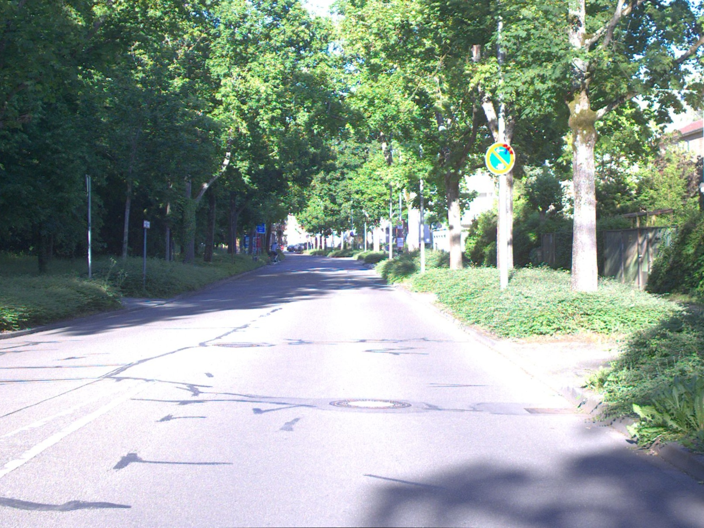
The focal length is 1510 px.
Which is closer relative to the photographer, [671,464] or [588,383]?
[671,464]

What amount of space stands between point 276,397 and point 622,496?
6104 millimetres

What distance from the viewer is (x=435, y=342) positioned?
23.6m

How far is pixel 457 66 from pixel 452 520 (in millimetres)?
31966

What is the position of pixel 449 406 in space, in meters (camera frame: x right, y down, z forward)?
(0.93, 1.36, 14.47)

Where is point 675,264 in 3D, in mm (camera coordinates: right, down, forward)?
(7729, 17, 36137)

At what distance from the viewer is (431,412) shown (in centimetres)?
1377

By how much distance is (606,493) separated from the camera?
375 inches

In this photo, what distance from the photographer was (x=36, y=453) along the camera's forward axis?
10.6m

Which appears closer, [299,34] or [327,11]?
[299,34]

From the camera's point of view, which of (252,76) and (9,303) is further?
(252,76)

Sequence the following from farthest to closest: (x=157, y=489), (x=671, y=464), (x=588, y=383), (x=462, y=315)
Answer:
(x=462, y=315) → (x=588, y=383) → (x=671, y=464) → (x=157, y=489)

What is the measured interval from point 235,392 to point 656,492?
642 cm

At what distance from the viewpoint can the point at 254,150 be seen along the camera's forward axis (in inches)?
2694

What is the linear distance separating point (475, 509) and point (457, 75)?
103 feet

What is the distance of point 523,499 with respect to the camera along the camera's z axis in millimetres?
9134

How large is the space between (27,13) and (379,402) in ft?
51.2

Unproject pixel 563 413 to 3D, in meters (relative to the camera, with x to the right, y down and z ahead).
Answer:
(2.01, 1.41, 14.32)

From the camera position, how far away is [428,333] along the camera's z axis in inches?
1011

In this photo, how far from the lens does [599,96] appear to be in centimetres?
2406

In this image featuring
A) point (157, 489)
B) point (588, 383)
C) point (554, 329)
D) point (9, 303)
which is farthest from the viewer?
point (9, 303)

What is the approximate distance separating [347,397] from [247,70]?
5210 centimetres

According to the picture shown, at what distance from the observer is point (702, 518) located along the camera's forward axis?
859cm
